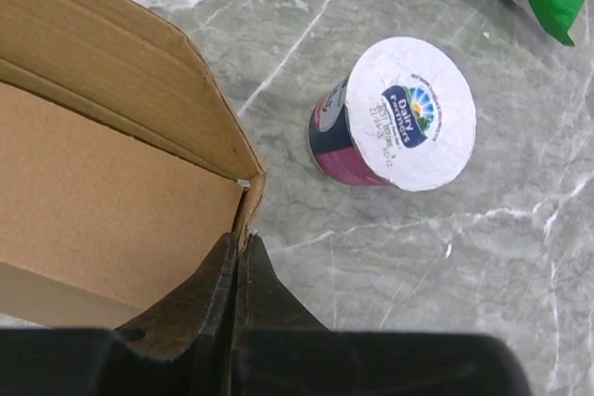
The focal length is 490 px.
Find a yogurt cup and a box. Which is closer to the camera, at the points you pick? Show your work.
Yogurt cup: pixel (397, 124), depth ≈ 22.5 cm
Box: pixel (53, 157), depth ≈ 14.3 cm
Depths: 14.3 < 22.5
Closer: box
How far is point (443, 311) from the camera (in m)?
0.299
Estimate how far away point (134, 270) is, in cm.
14.6
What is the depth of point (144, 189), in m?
0.151
